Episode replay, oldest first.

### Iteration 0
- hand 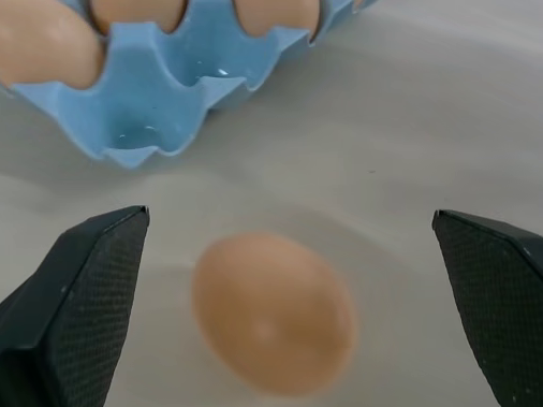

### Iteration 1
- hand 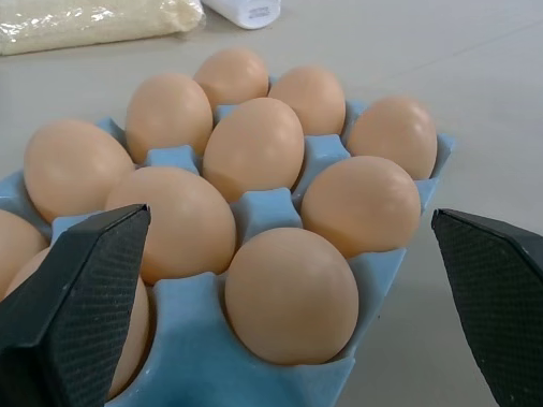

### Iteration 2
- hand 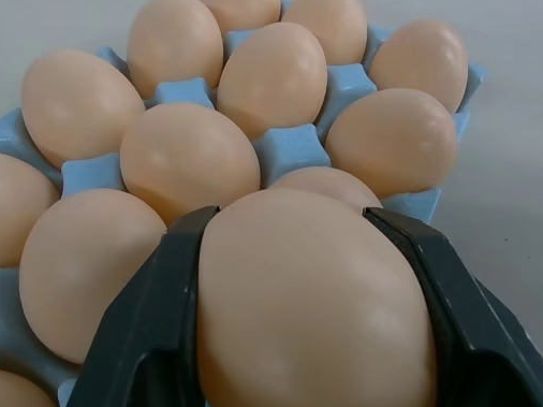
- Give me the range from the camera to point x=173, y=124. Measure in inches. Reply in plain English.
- 4.9 inches or so.
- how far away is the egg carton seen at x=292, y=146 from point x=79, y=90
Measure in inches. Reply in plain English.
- Best guess: 3.0 inches.
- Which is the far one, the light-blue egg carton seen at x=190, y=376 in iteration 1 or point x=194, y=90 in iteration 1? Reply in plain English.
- That's point x=194, y=90 in iteration 1.
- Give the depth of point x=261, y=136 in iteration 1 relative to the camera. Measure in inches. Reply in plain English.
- 6.6 inches.
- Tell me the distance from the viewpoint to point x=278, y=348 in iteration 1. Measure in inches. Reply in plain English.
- Roughly 4.5 inches.
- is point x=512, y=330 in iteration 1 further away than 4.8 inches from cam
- No.
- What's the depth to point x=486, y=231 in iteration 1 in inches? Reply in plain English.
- That's 3.3 inches.
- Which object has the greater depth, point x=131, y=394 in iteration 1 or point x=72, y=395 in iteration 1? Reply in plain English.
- The farther one is point x=131, y=394 in iteration 1.
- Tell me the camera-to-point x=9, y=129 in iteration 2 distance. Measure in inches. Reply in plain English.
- Looks like 5.9 inches.
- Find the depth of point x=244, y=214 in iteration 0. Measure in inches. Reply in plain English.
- Estimated at 6.3 inches.
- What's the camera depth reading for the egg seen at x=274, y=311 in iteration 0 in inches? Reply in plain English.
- It's about 4.3 inches away.
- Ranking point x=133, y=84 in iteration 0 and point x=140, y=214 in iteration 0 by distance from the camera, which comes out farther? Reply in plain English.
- Point x=133, y=84 in iteration 0 is the more distant one.
